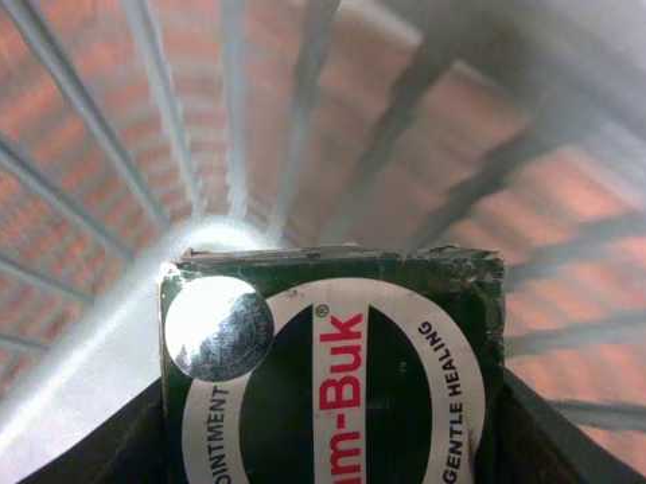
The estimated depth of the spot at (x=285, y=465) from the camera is 72 mm.
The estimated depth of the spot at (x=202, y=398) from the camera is 71 mm.
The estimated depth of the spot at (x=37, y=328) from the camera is 241 mm.
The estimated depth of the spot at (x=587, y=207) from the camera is 127 mm.
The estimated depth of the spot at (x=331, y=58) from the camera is 142 mm.
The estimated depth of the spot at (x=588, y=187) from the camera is 122 mm.
